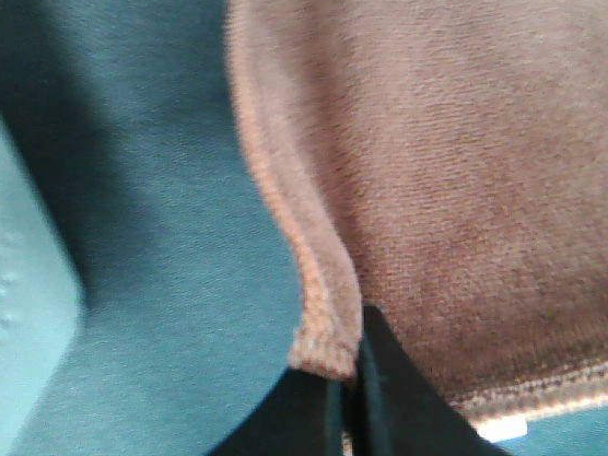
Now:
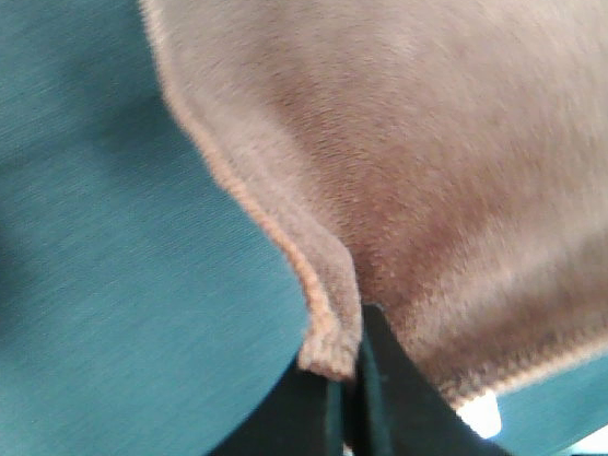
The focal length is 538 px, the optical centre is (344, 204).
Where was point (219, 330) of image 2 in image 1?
hidden
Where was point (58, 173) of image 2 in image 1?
[170, 141]
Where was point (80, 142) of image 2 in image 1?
[193, 111]
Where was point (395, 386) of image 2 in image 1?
on the gripper
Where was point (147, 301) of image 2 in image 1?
[246, 274]
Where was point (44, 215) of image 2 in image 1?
[154, 183]
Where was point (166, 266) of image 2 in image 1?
[268, 240]
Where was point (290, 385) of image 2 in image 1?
on the gripper
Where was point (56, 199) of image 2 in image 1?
[167, 167]
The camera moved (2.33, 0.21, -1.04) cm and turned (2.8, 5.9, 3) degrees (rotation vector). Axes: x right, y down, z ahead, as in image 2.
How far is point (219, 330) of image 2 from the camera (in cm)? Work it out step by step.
Same point in image 1: hidden, so can't triangulate
Depth by eye ≈ 26.3 cm
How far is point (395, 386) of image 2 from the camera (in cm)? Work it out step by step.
Same point in image 1: it moves with the camera, so can't triangulate
Depth by eye ≈ 8.4 cm
